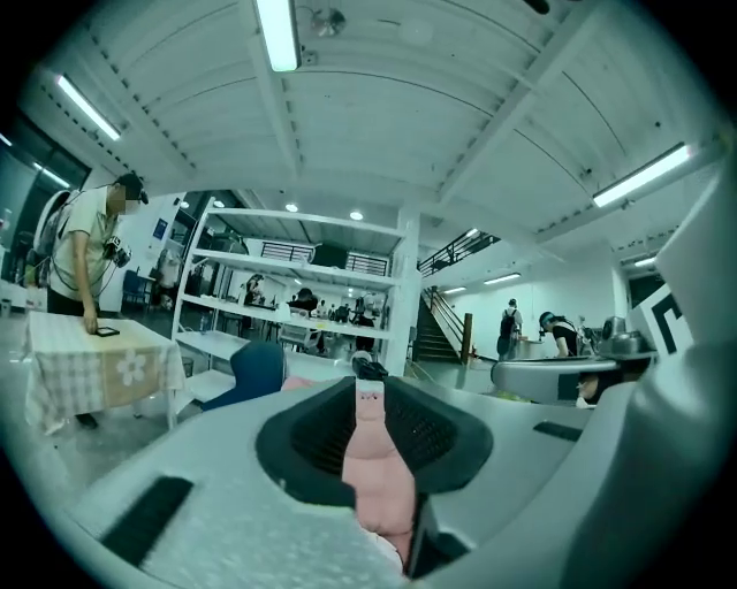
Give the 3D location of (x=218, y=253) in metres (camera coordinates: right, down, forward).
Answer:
(-1.246, -0.314, 1.160)

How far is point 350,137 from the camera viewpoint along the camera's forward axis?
142.4cm

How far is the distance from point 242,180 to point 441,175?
104.91 inches

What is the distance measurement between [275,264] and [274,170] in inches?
63.05

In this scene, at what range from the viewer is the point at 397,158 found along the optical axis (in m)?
1.624

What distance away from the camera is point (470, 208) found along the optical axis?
2.089 metres

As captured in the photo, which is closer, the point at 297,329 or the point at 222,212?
the point at 222,212

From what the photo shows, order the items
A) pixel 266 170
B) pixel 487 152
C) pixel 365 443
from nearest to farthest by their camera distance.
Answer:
pixel 365 443 → pixel 487 152 → pixel 266 170

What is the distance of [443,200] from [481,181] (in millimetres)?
526

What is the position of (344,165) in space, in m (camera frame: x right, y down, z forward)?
(-0.285, -1.524, 1.811)

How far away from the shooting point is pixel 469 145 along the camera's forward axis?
4.112 feet

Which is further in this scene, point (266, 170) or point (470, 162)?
point (266, 170)

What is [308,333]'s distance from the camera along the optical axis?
2.177 meters

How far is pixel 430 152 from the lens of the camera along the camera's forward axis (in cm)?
146.4

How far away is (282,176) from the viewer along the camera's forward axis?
189.2 cm

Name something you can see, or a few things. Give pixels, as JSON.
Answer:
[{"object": "pink cloth", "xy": [375, 460]}]

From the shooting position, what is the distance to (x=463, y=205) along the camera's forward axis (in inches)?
81.55

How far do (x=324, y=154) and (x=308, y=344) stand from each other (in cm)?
236.8
